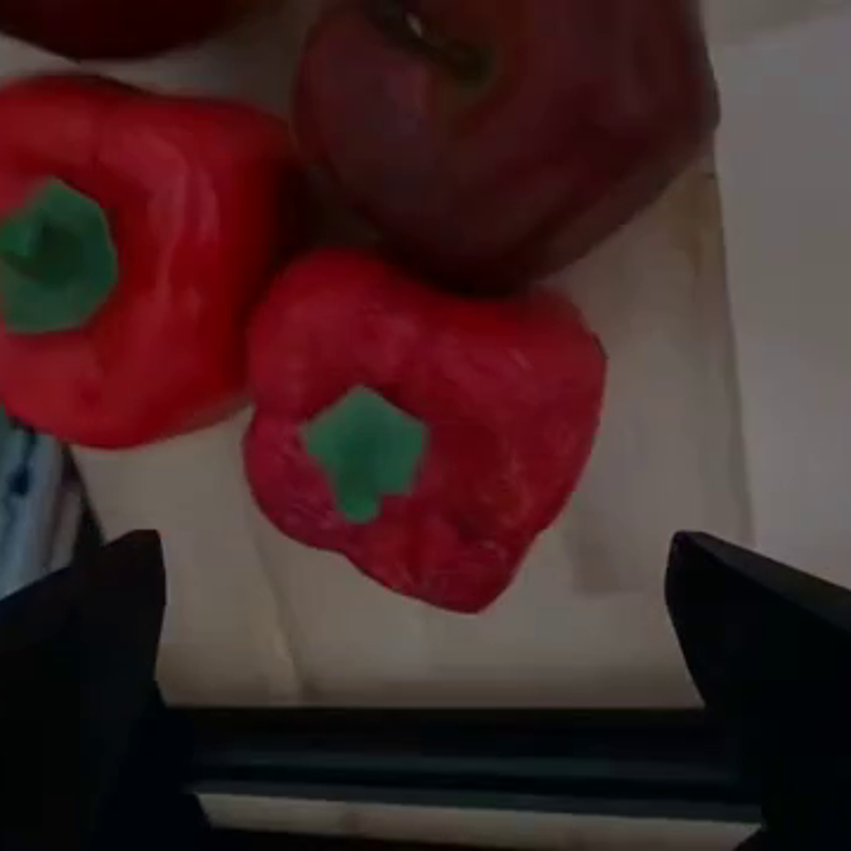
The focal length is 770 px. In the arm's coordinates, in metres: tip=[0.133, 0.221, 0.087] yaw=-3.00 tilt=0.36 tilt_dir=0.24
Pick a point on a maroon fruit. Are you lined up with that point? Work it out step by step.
Maroon fruit: pixel (499, 119)
Spot straight below the gripper: (458, 500)
Gap right in the picture ≈ 0.002 m
Gap up in the picture ≈ 0.058 m
Picture right, in the arm's axes = (cos(yaw), sin(yaw)) = (cos(-3.00), sin(-3.00)) = (-0.990, -0.141)
Picture up, in the arm's axes = (-sin(yaw), cos(yaw)) = (0.141, -0.990)
Move = gap right × picture right + gap up × picture up = 0.002 × (-0.990, -0.141) + 0.058 × (0.141, -0.990) = (0.006, -0.058) m
New position = tip + move = (0.133, 0.221) + (0.006, -0.058) = (0.139, 0.163) m
Distance to move = √(0.006² + (-0.058)²) = 0.058 m
Lined up (within 0.02 m)? 0.058 ≥ 0.02, so no
